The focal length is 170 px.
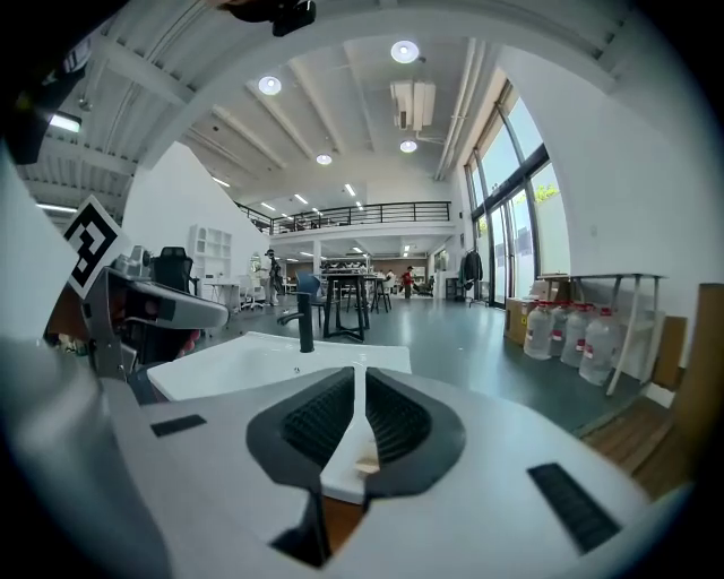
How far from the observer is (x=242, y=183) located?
673.8cm

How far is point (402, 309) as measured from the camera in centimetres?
386.1

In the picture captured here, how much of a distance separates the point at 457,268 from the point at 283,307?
5.386 m

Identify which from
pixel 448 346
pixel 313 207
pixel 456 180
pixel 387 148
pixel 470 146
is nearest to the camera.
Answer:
pixel 448 346

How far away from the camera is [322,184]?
669.1cm

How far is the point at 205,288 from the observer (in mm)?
2745

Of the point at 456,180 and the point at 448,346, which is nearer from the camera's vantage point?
the point at 448,346

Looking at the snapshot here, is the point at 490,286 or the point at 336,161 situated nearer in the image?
the point at 490,286

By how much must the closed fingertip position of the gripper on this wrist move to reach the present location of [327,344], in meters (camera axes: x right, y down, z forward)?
(-0.105, 0.134, 0.419)

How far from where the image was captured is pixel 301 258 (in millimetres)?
7337

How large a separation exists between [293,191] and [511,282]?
8576mm

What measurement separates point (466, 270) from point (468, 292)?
39.13 inches

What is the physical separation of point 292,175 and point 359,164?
3.103 meters

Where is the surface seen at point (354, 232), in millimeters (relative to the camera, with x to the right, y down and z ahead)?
(-289, -2024, 6228)

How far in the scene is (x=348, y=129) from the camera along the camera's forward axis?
471.3 centimetres

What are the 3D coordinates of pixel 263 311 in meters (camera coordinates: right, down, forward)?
(-2.196, 0.561, 3.443)

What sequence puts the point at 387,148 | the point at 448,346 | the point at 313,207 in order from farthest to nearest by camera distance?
1. the point at 313,207
2. the point at 387,148
3. the point at 448,346

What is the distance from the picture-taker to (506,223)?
284.7cm

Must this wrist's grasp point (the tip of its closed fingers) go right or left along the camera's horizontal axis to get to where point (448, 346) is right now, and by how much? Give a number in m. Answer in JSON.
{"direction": "right", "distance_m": 0.928}

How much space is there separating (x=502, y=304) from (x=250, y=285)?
239.54 inches

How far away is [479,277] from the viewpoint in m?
3.776

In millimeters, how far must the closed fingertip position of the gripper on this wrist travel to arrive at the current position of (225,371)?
451

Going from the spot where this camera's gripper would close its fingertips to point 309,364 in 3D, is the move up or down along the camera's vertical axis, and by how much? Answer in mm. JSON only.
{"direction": "down", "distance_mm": 159}

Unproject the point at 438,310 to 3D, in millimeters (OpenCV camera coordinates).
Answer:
(1700, 542, 3610)

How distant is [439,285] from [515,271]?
305.5cm

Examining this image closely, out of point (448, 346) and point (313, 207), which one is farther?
point (313, 207)

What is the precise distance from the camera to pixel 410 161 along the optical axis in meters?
5.660
